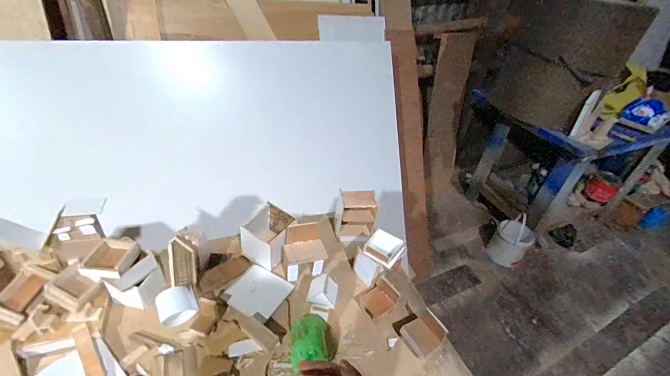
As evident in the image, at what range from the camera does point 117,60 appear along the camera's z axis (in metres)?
0.898

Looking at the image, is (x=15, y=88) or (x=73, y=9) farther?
(x=73, y=9)

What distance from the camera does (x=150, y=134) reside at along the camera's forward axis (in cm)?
98.4

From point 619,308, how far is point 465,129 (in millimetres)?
1338

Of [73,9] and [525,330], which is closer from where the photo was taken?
[73,9]

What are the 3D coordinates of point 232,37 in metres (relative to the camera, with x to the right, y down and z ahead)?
(-0.341, -0.501, 1.081)

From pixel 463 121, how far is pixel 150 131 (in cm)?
215.7

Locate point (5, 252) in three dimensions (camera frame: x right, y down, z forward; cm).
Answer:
(-53.1, 10.4, 52.3)

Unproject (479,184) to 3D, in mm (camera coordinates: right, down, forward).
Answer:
(991, -27, 2223)

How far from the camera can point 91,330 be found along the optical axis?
1.663ft

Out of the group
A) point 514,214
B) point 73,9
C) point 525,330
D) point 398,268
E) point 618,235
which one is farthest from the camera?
point 618,235

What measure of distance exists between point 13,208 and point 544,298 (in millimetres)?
2063

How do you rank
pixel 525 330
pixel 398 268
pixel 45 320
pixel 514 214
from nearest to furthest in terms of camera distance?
pixel 45 320 < pixel 398 268 < pixel 525 330 < pixel 514 214

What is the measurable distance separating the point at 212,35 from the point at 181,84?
200mm

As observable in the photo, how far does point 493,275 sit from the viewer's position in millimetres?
1786

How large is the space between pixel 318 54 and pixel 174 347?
1033 mm

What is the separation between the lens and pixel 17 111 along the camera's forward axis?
0.824 m

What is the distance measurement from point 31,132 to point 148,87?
0.304 m

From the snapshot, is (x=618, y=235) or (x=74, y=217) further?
(x=618, y=235)

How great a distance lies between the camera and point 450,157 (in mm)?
2287

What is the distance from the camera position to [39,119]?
84.3 centimetres

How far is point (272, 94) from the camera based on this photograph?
1173 millimetres

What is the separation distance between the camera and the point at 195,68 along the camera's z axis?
1.026 meters
